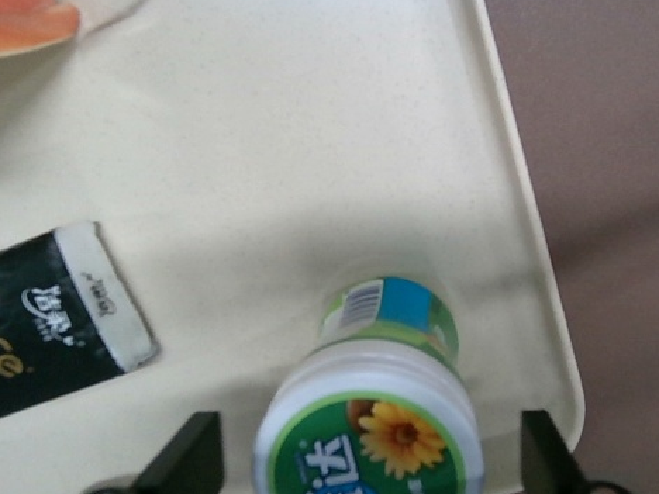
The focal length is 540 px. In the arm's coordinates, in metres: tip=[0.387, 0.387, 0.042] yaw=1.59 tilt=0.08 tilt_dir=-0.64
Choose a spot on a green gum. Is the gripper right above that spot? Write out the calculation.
Green gum: at (369, 458)
Where the gripper would land: (376, 419)
Gap right in the picture ≈ 0.002 m
Gap up in the picture ≈ 0.009 m (as if seen from straight overhead; perspective puts the point's pixel below the landing spot)
Picture right, in the arm's axes = (cos(yaw), sin(yaw)) = (cos(1.59), sin(1.59)) = (-0.019, 1.000)
Picture up, in the arm's axes = (-sin(yaw), cos(yaw)) = (-1.000, -0.019)
Move = gap right × picture right + gap up × picture up = 0.002 × (-0.019, 1.000) + 0.009 × (-1.000, -0.019) = (-0.009, 0.002) m
Target = tip + move = (0.387, 0.387) + (-0.009, 0.002) = (0.378, 0.389) m
Distance to move = √((-0.009)² + 0.002²) = 0.009 m
Lined up (within 0.02 m)? 0.009 < 0.02, so yes
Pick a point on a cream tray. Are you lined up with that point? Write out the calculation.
Cream tray: at (306, 106)
Where the gripper would land: (376, 419)
Gap right in the picture ≈ -0.026 m
Gap up in the picture ≈ 0.090 m
Picture right, in the arm's axes = (cos(yaw), sin(yaw)) = (cos(1.59), sin(1.59)) = (-0.019, 1.000)
Picture up, in the arm's axes = (-sin(yaw), cos(yaw)) = (-1.000, -0.019)
Move = gap right × picture right + gap up × picture up = -0.026 × (-0.019, 1.000) + 0.090 × (-1.000, -0.019) = (-0.090, -0.028) m
Target = tip + move = (0.387, 0.387) + (-0.090, -0.028) = (0.297, 0.359) m
Distance to move = √((-0.090)² + (-0.028)²) = 0.094 m
Lined up (within 0.02 m)? 0.094 ≥ 0.02, so no
